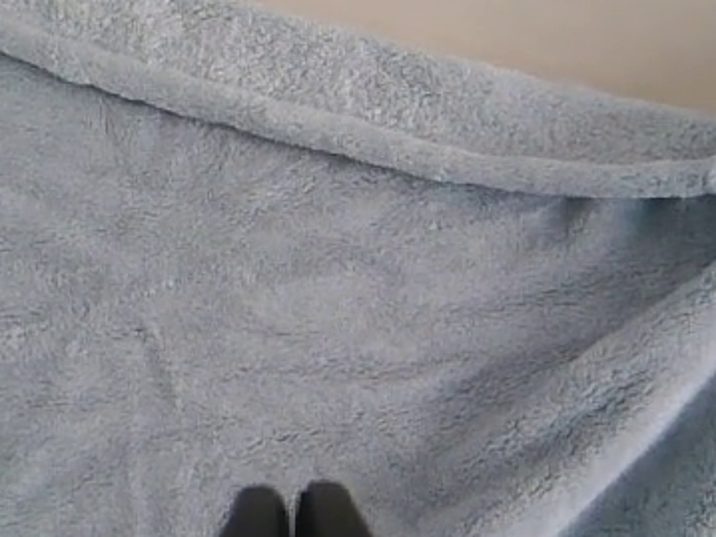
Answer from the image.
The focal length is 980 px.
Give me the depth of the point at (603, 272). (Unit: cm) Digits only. 37.7
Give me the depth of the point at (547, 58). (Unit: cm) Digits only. 42.5
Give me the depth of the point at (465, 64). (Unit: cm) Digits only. 42.8
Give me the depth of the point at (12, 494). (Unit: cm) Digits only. 35.9
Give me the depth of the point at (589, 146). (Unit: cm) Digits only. 40.2
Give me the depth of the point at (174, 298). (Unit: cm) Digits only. 38.8
